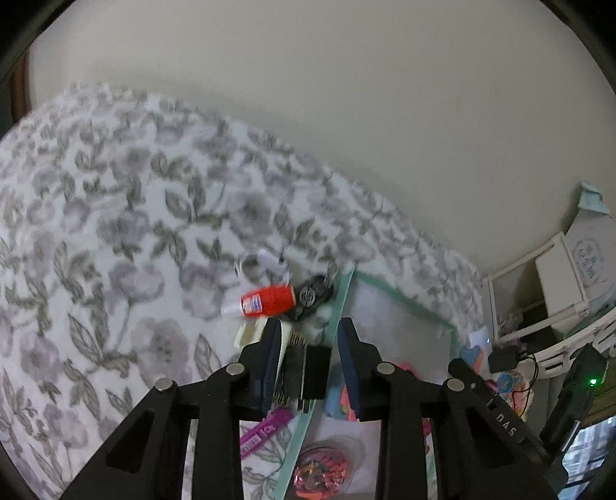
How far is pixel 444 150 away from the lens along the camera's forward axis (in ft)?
1.111

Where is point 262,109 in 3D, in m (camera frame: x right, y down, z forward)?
(-0.080, -0.280, 0.357)

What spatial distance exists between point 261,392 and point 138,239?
0.246 meters

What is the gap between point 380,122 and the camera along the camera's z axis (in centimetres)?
33.5

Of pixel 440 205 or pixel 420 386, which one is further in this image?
pixel 440 205

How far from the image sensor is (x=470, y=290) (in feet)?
1.515

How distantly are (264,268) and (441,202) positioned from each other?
1.254 feet

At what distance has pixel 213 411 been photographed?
5.4 centimetres

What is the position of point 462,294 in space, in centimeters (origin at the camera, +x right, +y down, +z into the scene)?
(34.5, 6.7, 43.9)

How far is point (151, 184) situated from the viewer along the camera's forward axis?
25.4cm

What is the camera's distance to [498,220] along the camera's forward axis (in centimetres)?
40.6

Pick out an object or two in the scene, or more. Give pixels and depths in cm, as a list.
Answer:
- floral bedspread (116, 231): 21.1 cm
- black block (314, 369): 20.2 cm
- magenta pack (266, 427): 18.8 cm
- red tube (270, 300): 22.6 cm
- black toy car (314, 296): 25.8 cm

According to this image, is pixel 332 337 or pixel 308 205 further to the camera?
pixel 308 205

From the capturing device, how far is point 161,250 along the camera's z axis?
0.753 ft

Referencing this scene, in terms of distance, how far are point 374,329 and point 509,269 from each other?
0.526 m

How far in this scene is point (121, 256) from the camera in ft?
0.671

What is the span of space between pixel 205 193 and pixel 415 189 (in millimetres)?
377

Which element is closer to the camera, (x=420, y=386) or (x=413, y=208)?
(x=420, y=386)
